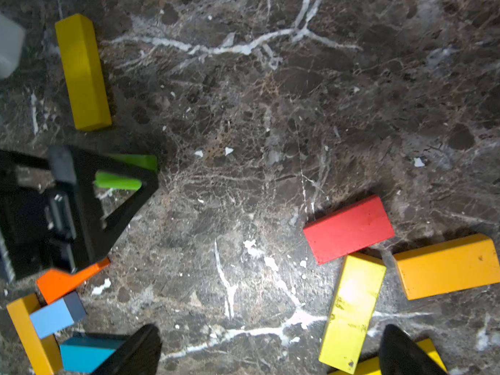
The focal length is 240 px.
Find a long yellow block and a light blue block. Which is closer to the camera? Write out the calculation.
Long yellow block: at (76, 37), depth ≈ 21.7 cm
Light blue block: at (64, 313), depth ≈ 26.3 cm
Compare the depths: 21.7 < 26.3
Answer: long yellow block
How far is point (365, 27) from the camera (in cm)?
17.6
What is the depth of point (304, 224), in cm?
20.5
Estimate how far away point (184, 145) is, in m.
0.22
